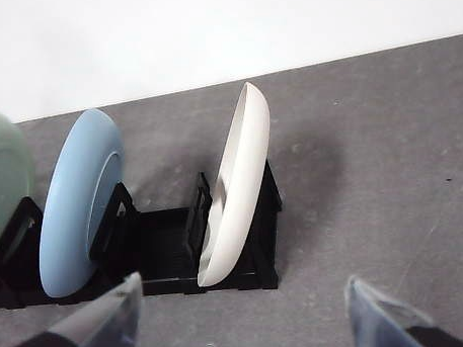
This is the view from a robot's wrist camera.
Input: How far should the hand move laterally to line up with the rack @ (156, 244), in centimetres?
Output: Compared with the fingertips, the rack @ (156, 244) sits off to the side by 10.7 cm to the left.
Input: What forward distance along the tool axis separates the fingertips from the rack @ (156, 244), in centimetres?
Output: The gripper's remaining advance to be level with the rack @ (156, 244) is 37.8 cm.
